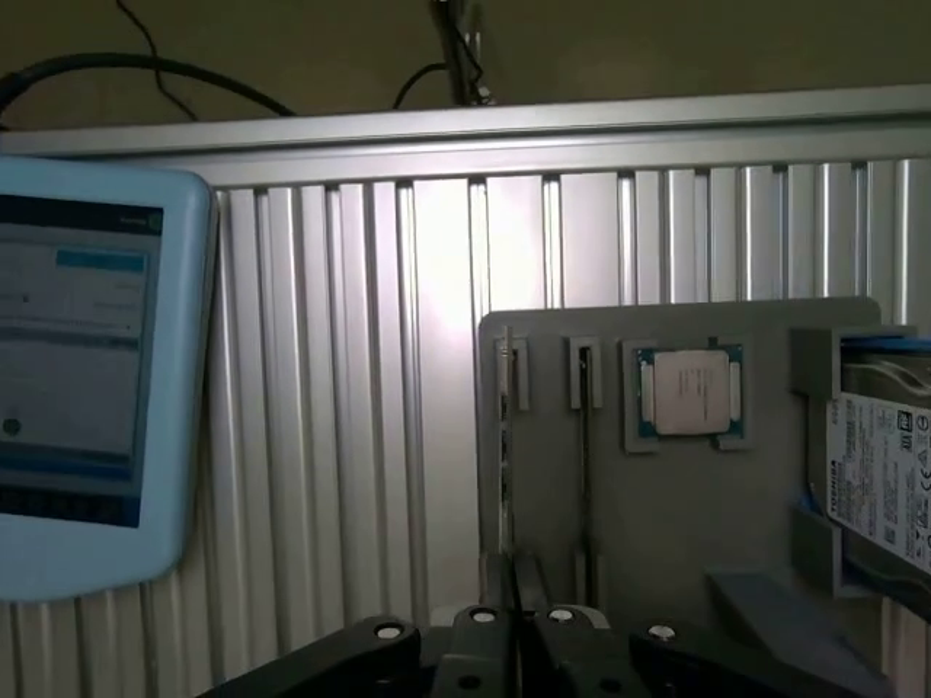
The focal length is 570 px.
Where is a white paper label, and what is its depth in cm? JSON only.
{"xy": [877, 436], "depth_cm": 23.4}
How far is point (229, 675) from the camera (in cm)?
33.0
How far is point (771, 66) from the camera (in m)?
1.004
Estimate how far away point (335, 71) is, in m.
1.071
